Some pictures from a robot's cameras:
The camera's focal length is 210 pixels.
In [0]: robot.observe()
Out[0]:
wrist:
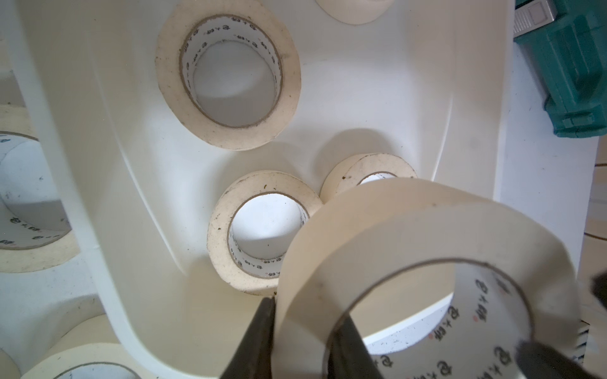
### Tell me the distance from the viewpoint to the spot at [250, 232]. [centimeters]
23.0 cm

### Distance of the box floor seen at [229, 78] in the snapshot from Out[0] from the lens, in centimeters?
20.4 cm

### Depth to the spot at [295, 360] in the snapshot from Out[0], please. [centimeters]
6.6 cm

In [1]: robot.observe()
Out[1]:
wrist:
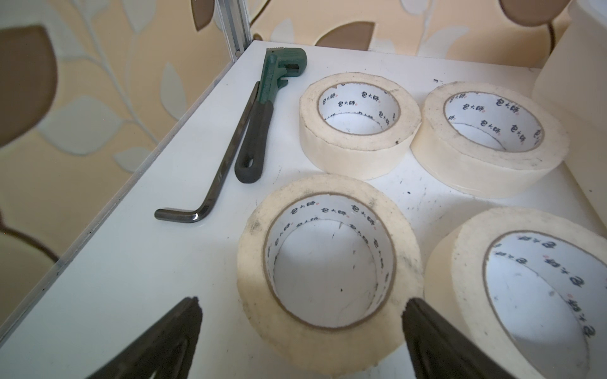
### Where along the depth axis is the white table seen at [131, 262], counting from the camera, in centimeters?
16.7 cm

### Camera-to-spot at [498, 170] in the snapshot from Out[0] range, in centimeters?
20.8 cm

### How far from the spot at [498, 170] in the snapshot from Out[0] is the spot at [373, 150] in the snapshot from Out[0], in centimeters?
11.9 cm

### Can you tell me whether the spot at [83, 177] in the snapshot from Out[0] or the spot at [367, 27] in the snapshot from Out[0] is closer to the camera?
the spot at [83, 177] in the snapshot from Out[0]

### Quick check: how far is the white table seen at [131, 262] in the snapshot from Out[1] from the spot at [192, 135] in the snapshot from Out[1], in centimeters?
13.5 cm

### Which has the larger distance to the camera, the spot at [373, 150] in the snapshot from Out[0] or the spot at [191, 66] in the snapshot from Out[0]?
the spot at [373, 150] in the snapshot from Out[0]

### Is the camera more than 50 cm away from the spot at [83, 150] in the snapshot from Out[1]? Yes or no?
no

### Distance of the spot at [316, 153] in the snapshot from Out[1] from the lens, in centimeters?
20.1 cm

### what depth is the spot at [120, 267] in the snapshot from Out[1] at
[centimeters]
16.5 cm

